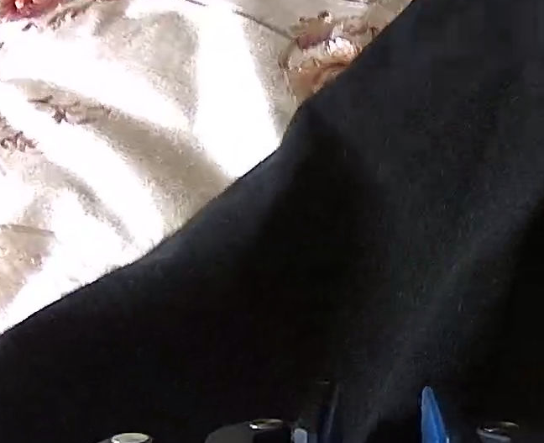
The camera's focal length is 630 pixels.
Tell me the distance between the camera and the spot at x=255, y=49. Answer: Close to 34.0 cm.
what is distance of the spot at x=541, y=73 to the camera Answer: I'd say 16.1 cm.
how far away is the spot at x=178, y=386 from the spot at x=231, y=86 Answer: About 20.9 cm, straight-line.
